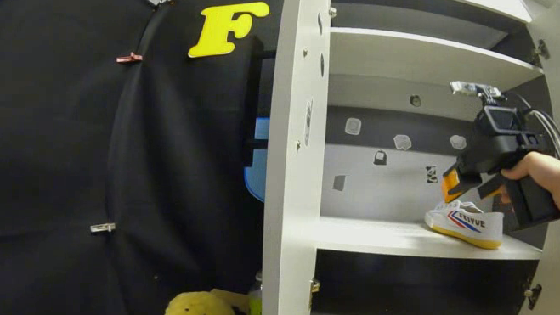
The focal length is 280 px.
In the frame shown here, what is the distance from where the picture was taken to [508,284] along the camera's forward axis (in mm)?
374

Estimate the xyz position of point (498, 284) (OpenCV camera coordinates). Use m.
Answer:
(0.517, 0.306, 0.414)

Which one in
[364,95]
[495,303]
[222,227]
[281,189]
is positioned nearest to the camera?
[281,189]

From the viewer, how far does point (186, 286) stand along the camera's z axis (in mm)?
802

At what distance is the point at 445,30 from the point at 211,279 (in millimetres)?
1139

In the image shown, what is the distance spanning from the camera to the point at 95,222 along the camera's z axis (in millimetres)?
738

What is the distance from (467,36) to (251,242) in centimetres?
96.7

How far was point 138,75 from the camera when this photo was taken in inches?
35.95

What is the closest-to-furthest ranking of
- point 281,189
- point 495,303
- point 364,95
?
1. point 281,189
2. point 495,303
3. point 364,95

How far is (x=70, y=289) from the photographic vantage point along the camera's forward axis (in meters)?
0.568

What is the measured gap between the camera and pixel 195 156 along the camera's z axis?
85.3 centimetres

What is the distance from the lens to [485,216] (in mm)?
372

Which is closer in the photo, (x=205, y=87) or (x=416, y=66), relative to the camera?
(x=416, y=66)

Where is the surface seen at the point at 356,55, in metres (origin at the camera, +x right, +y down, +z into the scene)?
(0.170, -0.280, 0.581)

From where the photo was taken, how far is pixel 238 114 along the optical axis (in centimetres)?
84.4

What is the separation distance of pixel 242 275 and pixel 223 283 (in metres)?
0.078

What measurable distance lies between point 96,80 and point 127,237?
0.636 metres

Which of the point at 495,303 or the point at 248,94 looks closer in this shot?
the point at 495,303

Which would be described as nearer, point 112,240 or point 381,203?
point 381,203

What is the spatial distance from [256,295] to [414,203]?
47.2 cm

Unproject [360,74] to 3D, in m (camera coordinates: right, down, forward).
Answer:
(0.211, -0.267, 0.691)

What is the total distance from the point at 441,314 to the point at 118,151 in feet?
3.549

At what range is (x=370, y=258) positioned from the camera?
60.9 centimetres
